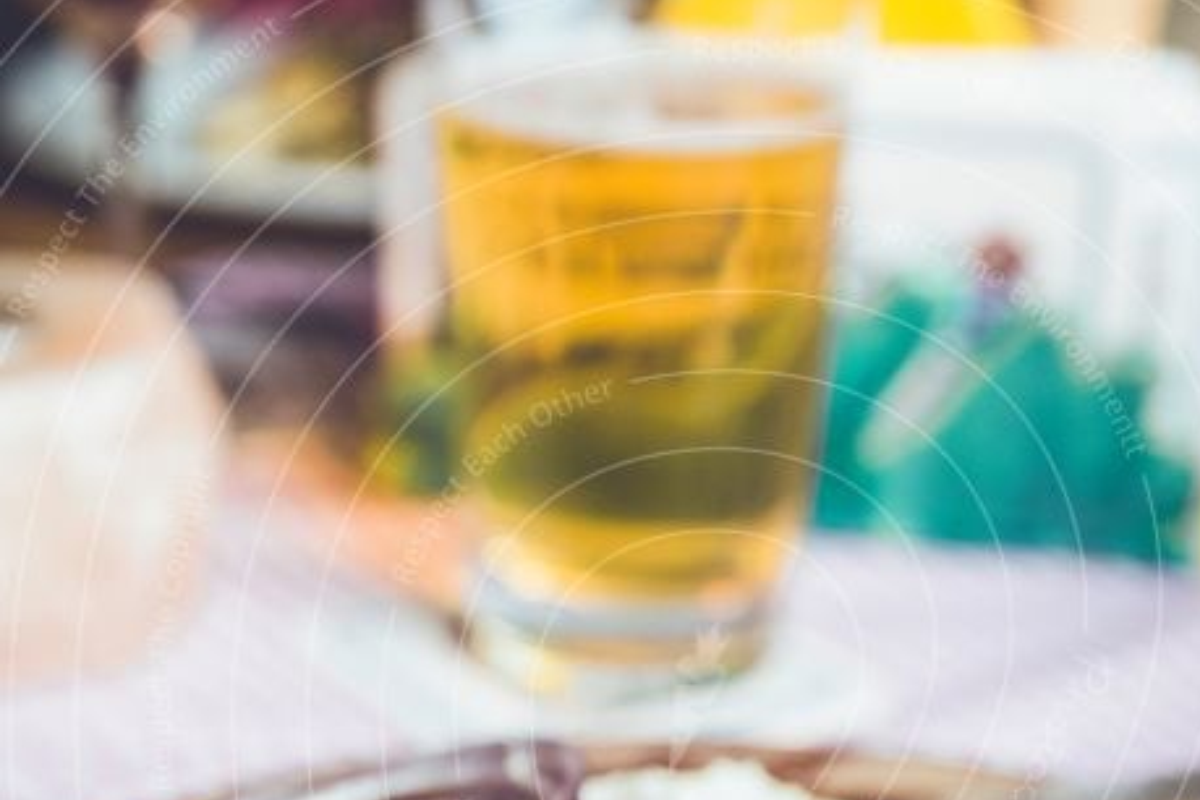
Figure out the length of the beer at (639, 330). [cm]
Maybe 11.2 cm.
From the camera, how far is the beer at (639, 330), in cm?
It's 65.7 cm away.
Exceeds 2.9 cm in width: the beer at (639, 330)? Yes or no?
yes
